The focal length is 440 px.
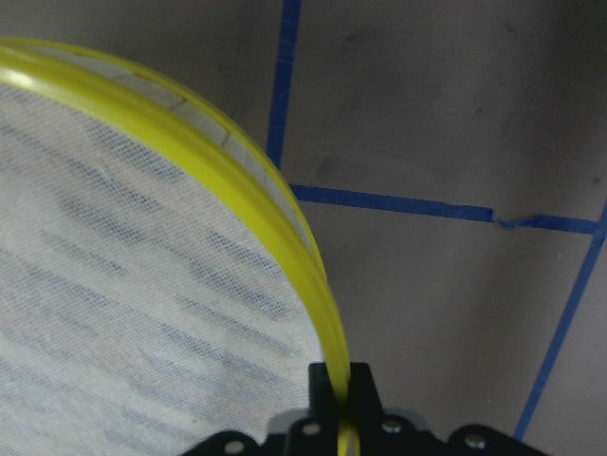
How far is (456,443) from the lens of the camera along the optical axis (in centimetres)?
10.6

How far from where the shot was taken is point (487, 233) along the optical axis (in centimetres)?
30.1

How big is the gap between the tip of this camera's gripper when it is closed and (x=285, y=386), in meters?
0.023

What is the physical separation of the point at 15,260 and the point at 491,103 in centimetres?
26.0

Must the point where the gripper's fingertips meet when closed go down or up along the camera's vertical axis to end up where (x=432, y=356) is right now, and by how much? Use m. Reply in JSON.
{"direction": "down", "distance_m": 0.039}

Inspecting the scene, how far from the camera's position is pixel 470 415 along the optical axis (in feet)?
1.170

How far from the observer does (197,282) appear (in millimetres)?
156

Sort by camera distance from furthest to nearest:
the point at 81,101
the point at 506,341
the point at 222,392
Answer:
1. the point at 506,341
2. the point at 222,392
3. the point at 81,101

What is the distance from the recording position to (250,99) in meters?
0.259

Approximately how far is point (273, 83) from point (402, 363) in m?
0.221

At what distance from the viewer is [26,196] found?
0.143 m

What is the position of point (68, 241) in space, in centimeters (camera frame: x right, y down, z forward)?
(-8.0, 0.5, 15.0)

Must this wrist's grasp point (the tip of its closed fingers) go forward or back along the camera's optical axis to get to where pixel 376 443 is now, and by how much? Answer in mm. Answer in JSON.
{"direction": "back", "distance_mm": 53}

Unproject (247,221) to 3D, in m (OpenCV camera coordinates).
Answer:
(-0.016, -0.002, 0.120)

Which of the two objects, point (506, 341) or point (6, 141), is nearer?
point (6, 141)

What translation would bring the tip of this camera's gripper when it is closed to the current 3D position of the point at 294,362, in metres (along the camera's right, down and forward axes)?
(-0.016, -0.007, 0.008)

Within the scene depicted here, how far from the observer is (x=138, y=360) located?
0.166 metres

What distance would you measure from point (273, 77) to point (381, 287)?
0.157m

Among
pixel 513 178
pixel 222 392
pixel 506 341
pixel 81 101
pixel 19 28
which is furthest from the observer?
pixel 506 341

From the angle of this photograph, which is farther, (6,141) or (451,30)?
(451,30)

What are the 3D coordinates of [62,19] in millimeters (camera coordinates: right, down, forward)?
(-132, -113, 237)

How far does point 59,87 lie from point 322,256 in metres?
0.212

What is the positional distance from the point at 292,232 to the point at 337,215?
165mm

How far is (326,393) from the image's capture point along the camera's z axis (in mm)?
134

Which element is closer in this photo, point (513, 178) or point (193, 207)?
point (193, 207)

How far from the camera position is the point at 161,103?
0.380 feet

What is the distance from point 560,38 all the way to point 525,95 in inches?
1.43
